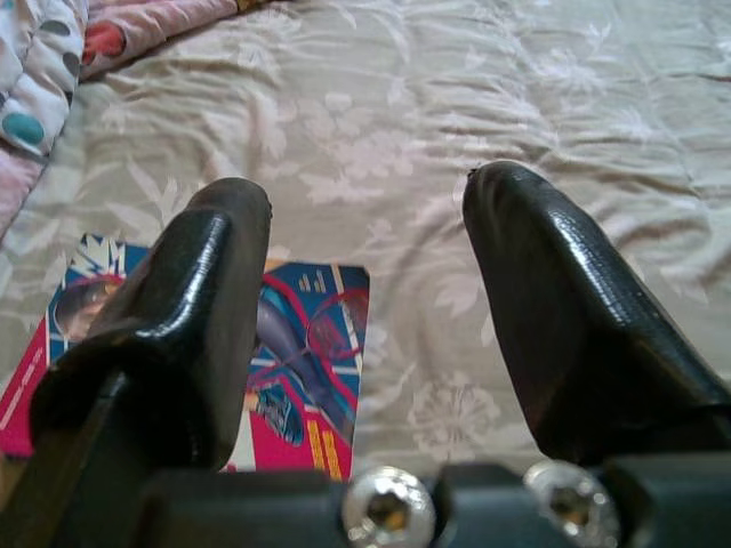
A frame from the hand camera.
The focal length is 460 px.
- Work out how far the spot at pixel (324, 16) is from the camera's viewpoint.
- About 56.4 cm from the camera.
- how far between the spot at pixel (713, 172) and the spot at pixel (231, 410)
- approx 54.7 cm
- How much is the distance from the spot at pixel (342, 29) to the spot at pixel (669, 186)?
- Close to 40.3 cm.
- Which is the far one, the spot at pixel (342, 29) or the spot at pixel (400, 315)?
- Farther: the spot at pixel (342, 29)
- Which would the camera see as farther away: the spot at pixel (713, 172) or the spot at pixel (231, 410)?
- The spot at pixel (713, 172) is further.
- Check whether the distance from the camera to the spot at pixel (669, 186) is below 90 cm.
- Yes
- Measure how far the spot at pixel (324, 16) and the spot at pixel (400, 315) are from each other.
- About 42.3 cm.
